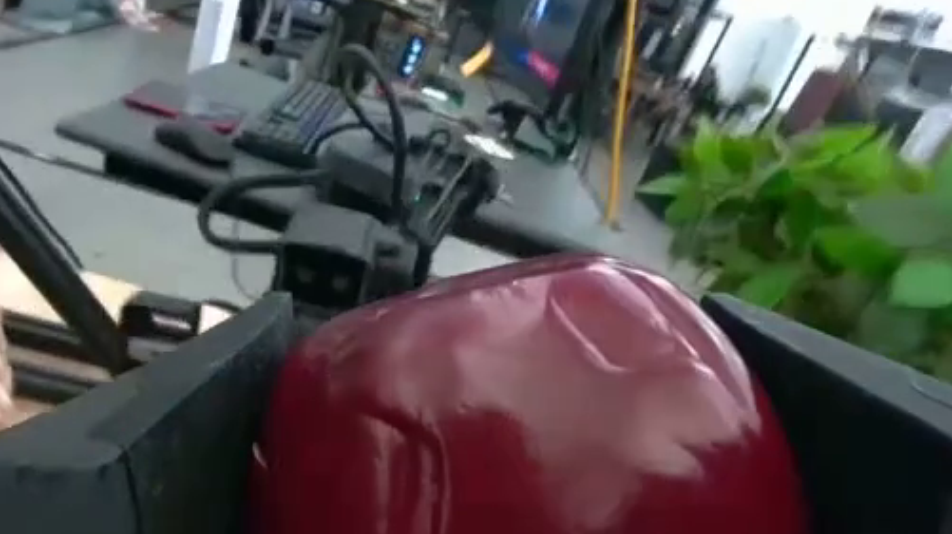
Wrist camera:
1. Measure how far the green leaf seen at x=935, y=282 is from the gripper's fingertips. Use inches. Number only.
10.8
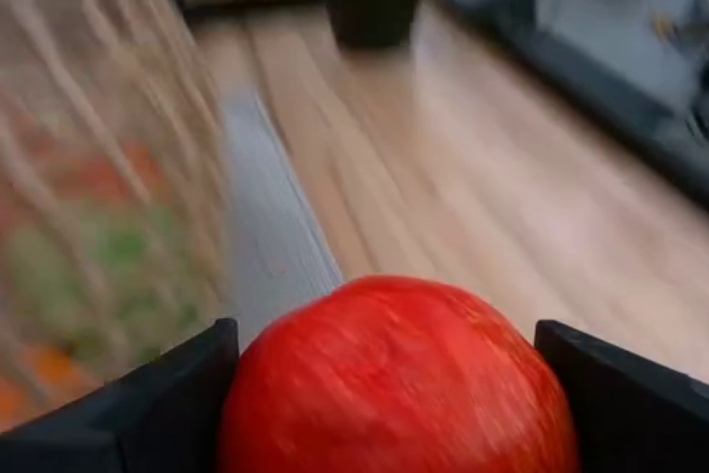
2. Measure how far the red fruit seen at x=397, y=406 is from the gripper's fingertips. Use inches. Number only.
1.3
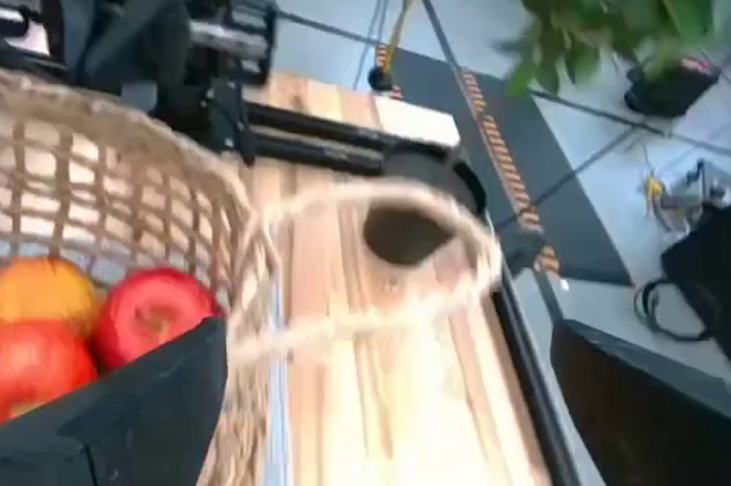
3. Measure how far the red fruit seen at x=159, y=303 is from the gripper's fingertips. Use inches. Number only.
9.1
